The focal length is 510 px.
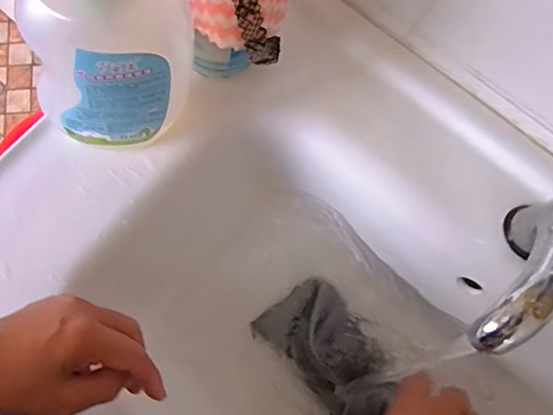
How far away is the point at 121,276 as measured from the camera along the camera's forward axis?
504mm

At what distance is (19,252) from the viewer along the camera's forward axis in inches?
16.30

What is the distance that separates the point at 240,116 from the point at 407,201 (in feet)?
0.616

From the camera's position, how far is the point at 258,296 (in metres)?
0.573

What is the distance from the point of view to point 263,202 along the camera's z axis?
56.7 cm

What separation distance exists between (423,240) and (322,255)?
101 millimetres

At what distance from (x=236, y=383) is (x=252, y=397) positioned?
0.070 ft

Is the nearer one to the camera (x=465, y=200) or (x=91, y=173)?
(x=91, y=173)

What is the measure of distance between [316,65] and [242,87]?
0.076 m

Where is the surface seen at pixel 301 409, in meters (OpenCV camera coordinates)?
(0.021, 0.209, 0.558)

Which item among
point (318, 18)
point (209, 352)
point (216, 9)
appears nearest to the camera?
point (216, 9)

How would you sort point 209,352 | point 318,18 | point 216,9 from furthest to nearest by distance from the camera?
point 209,352
point 318,18
point 216,9

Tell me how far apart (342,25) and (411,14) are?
0.059 metres

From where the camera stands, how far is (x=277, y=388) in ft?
1.836

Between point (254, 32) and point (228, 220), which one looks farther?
point (228, 220)

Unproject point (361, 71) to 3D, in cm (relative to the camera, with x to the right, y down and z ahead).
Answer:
(7.9, -13.4, 53.1)

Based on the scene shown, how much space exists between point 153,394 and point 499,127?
39.2cm

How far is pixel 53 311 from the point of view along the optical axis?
0.314 metres

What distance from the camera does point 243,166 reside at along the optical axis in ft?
1.798

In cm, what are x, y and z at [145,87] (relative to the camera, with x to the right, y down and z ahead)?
(-9.1, -8.4, 34.5)

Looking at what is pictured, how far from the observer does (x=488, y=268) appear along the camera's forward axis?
0.532 meters

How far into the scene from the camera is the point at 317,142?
55.6 cm

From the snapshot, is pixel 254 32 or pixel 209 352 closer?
pixel 254 32
